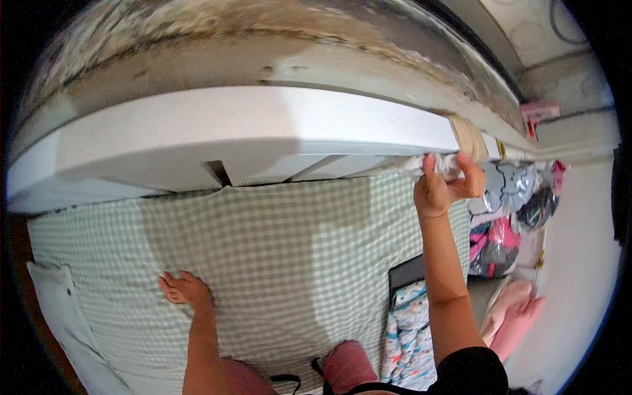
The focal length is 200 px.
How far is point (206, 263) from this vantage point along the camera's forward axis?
444mm

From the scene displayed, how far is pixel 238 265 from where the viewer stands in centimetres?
46.8

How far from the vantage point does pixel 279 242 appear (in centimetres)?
50.1

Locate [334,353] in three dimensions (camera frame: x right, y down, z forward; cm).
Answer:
(6.2, 56.1, 55.9)

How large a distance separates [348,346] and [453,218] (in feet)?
2.255

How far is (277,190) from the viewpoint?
1.592 ft

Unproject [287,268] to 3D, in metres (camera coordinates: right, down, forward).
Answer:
(-0.078, 0.191, 0.503)

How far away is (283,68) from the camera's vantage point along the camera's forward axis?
0.434 feet

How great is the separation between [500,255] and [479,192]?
1.078 metres

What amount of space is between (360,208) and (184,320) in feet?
1.999

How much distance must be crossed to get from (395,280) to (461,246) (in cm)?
45.3

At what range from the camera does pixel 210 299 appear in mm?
446

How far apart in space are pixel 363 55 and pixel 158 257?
58.5 cm

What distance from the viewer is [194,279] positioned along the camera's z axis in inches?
17.19

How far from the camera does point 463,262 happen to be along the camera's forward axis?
2.560 feet

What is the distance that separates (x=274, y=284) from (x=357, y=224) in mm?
288

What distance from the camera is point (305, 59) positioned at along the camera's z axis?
0.408 feet

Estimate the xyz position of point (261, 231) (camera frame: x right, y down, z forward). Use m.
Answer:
(-0.138, 0.091, 0.488)

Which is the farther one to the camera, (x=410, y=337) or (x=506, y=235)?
(x=506, y=235)
